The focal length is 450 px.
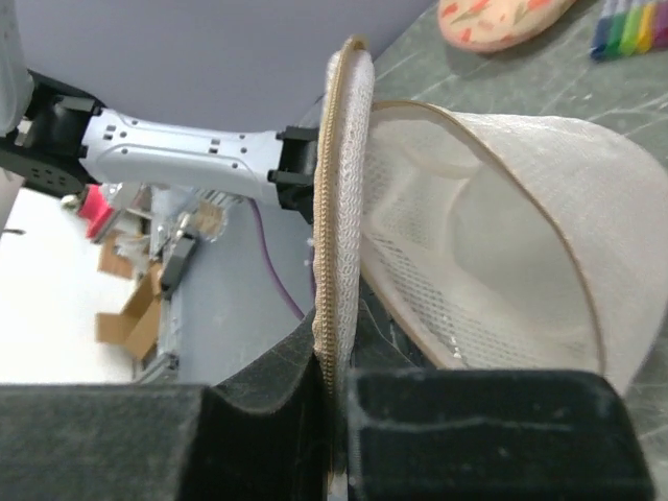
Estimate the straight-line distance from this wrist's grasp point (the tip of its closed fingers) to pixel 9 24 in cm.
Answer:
35.9

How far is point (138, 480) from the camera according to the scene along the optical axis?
3.0 cm

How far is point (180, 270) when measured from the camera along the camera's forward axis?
91.3 cm

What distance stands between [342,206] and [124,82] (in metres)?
0.685

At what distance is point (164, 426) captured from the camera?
0.032 metres

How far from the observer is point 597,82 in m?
0.402

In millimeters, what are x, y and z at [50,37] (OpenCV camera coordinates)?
(-368, -278, 604)

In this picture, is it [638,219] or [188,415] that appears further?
[638,219]

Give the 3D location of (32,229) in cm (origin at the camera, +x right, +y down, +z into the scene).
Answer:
(-188.0, -13.4, 292.5)

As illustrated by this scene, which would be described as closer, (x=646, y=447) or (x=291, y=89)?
(x=646, y=447)

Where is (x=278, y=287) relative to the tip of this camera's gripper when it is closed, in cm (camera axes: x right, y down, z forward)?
(-8.2, 3.5, 50.6)

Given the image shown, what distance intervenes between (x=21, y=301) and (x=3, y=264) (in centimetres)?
24.9

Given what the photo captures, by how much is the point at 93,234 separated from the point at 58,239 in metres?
1.911

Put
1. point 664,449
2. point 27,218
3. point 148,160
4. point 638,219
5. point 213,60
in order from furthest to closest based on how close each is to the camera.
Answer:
point 27,218 → point 213,60 → point 148,160 → point 664,449 → point 638,219

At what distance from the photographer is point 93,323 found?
2841 millimetres

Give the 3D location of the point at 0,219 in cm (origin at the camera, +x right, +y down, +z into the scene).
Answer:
(-63.0, -5.8, 88.7)

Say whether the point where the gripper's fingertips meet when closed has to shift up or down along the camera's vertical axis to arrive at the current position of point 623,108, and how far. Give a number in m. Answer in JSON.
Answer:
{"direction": "up", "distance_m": 0.142}

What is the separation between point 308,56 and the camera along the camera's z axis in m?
0.687

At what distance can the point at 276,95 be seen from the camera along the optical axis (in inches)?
28.66

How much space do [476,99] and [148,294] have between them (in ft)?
9.217

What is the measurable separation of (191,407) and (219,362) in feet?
2.321

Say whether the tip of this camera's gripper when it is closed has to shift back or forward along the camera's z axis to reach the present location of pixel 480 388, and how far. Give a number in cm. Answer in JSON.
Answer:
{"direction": "back", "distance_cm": 11.7}

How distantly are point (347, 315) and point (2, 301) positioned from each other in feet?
10.231

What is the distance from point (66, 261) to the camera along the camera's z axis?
2.952m

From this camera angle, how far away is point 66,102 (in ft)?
1.525

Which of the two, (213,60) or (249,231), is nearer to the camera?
(213,60)

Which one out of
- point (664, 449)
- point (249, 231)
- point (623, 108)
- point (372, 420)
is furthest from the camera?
point (249, 231)
